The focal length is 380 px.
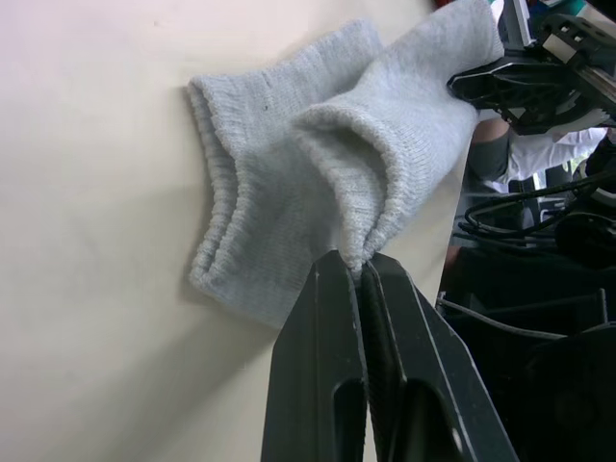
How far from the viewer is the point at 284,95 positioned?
0.465 feet

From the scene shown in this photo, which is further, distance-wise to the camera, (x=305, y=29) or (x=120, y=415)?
(x=305, y=29)

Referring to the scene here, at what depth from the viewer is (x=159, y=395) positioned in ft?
0.319

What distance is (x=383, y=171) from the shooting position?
8.9 centimetres

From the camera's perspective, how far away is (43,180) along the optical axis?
0.086m

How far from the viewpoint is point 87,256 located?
0.297 feet

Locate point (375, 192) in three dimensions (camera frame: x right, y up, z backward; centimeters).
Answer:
(1.7, 0.8, -8.7)

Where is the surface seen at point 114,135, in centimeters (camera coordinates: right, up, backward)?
(-4.9, 2.4, -9.8)

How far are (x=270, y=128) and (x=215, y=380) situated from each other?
83 millimetres

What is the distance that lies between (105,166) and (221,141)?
3.4 centimetres

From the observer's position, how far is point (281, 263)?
11.4 centimetres

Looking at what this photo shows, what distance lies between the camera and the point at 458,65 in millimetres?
195

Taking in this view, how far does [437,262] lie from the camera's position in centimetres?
24.4

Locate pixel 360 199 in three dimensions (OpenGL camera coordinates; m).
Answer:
(0.013, 0.006, -0.084)

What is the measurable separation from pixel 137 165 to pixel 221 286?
41 millimetres

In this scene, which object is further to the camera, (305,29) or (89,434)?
(305,29)

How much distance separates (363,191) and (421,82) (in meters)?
0.111

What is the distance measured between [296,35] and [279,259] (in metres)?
0.101

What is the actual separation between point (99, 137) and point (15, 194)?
0.024 m

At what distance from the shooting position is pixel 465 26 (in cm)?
18.4
